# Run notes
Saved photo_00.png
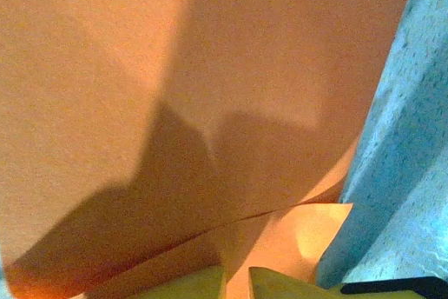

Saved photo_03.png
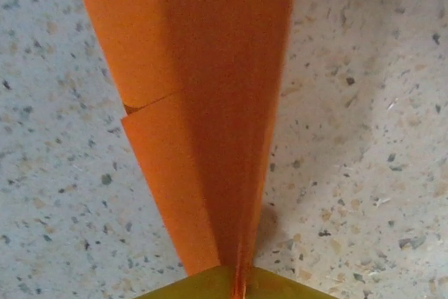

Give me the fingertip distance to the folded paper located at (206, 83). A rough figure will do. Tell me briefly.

Close to 2 inches.

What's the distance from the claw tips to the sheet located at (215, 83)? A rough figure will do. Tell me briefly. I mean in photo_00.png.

The fingertips are 2 inches from the sheet located at (215, 83).

